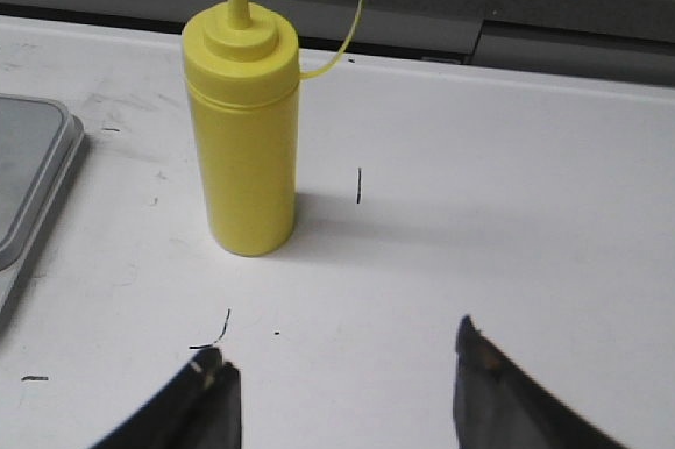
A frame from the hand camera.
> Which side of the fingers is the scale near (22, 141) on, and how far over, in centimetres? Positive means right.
-22.6
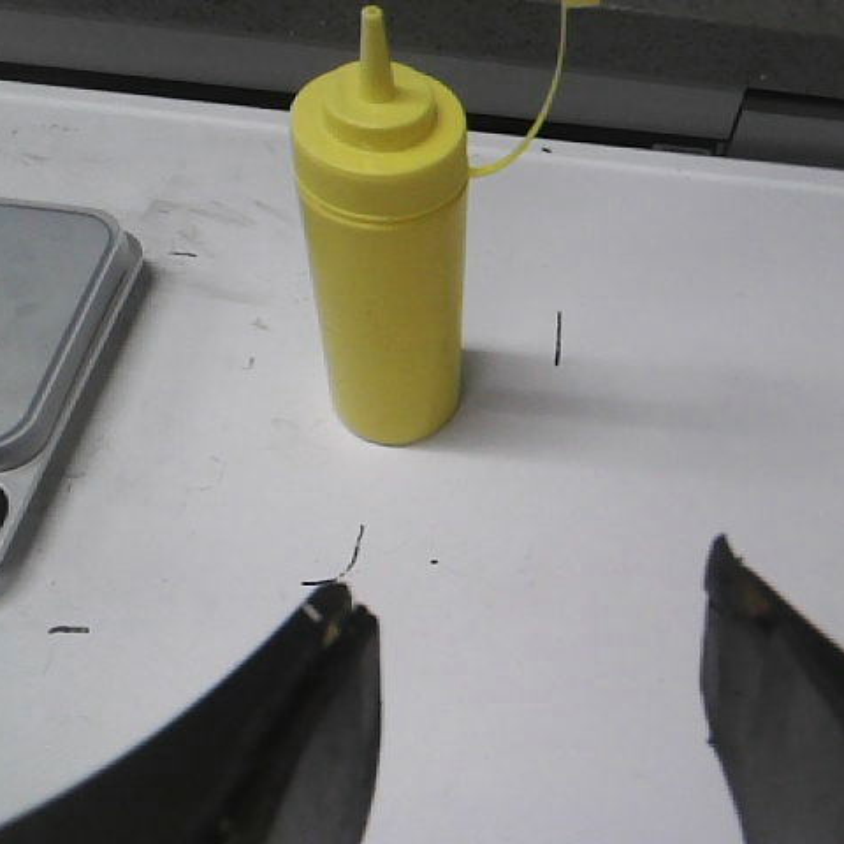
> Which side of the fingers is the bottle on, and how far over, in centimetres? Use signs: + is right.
-5.0
